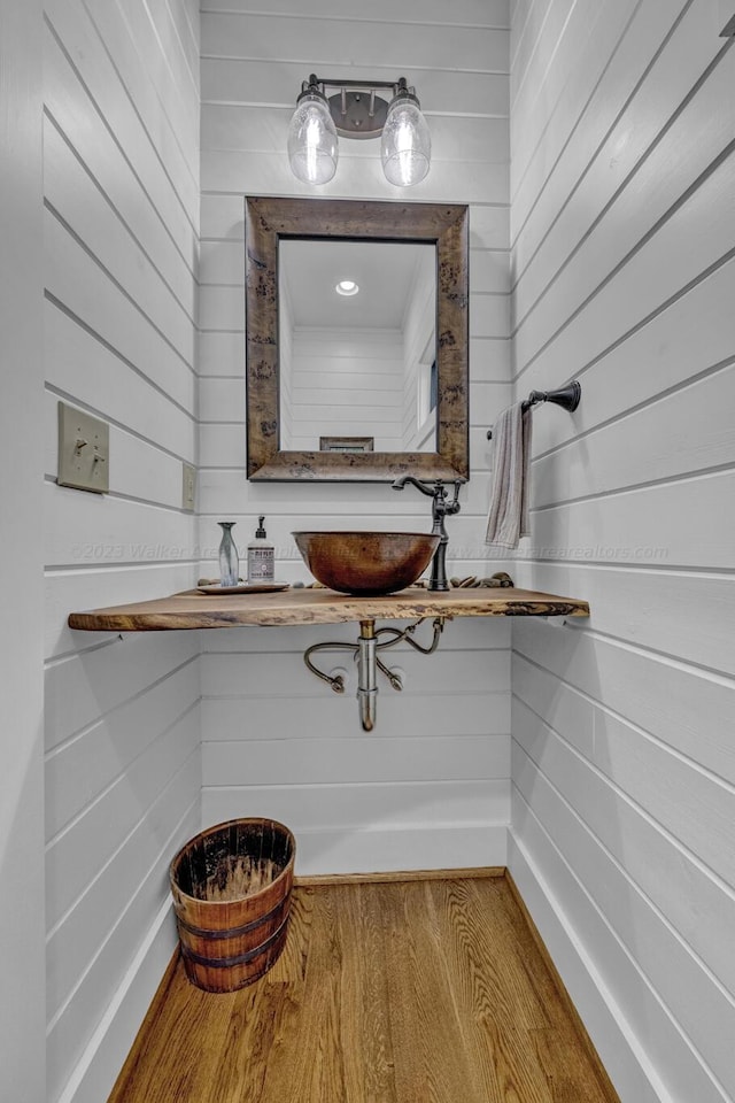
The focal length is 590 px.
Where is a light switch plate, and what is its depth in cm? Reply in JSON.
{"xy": [83, 450], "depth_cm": 88.6}
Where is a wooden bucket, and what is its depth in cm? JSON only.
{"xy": [232, 900], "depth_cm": 117.7}
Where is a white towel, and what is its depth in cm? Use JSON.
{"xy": [510, 478], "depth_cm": 121.9}
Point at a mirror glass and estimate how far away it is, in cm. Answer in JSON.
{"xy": [355, 339], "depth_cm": 142.2}
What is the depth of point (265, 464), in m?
1.399
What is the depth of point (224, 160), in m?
1.411
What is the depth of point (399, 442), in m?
1.416
